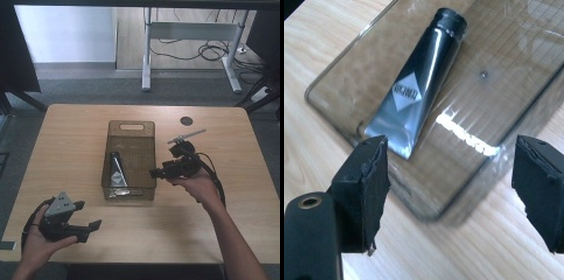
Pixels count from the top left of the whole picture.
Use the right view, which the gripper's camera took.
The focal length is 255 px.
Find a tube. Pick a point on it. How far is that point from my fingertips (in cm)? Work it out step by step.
Where the fingertips would meet: pixel (449, 154), depth: about 11.2 cm
Tube: pixel (422, 82), depth: about 23.9 cm
Forward = object depth - fingertip depth = 23.9 - 11.2 = 12.7 cm
Right of the fingertips: about -1.5 cm
Down from the fingertips: about -6.1 cm
Distance = sqrt(forward^2 + right^2 + down^2) = sqrt(12.7^2 + (-1.5)^2 + (-6.1)^2) = 14.2 cm
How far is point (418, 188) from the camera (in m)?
0.230
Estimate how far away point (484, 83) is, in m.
0.247
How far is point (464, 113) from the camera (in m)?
0.242
